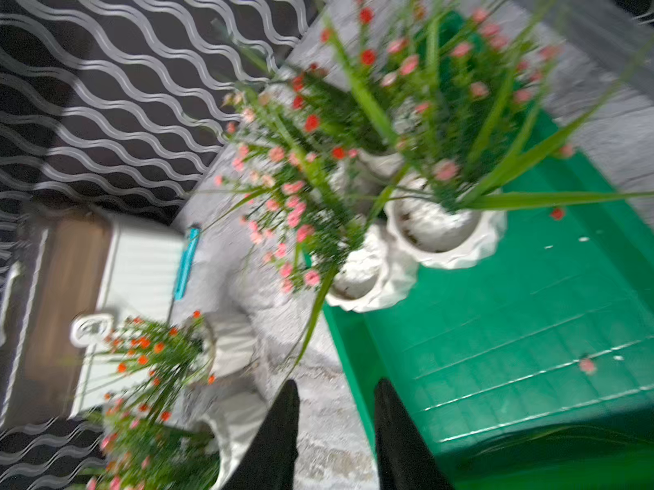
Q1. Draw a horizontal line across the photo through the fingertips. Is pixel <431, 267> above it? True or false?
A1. True.

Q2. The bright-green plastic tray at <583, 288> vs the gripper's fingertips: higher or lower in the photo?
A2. In the photo, the bright-green plastic tray at <583, 288> appears higher than the gripper's fingertips.

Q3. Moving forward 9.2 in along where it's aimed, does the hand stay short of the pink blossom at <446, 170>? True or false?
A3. false

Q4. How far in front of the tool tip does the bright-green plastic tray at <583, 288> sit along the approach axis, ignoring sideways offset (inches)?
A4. Approximately 4.8 in.

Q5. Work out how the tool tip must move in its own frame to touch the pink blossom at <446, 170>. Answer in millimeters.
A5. In the end effector's own frame, reaching the pink blossom at <446, 170> takes a move of 62 mm to the right, 50 mm up and 102 mm forward.

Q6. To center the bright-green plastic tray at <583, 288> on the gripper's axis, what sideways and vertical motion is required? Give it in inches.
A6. Move 7.7 in to the right and 1.7 in down.

